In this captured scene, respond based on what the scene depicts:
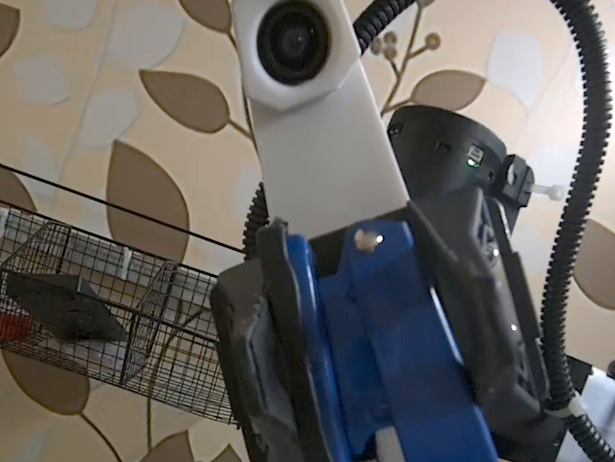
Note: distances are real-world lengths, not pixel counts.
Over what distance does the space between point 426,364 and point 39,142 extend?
625mm

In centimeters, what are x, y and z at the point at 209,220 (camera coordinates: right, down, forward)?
(-11.6, -0.8, 66.4)

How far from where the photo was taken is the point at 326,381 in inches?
5.95

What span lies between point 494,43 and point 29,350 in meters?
0.598

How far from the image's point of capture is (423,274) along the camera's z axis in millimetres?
156

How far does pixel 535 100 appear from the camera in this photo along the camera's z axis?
707 mm

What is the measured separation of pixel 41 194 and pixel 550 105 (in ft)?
1.949

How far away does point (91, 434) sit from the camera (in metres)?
0.642

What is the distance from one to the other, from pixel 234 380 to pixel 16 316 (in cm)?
44.1

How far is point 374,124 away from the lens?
0.201 metres

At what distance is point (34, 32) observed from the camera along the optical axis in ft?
2.181

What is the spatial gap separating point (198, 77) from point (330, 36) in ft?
1.637

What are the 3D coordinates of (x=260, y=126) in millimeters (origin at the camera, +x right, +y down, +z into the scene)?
(-18, -33, 210)

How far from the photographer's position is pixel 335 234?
18.2 cm

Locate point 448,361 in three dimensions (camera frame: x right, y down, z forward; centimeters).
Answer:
(3.5, 3.2, 14.3)

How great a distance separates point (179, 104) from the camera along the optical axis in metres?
0.672

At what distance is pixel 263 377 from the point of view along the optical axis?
6.03 inches

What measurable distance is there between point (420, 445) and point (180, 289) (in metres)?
0.524
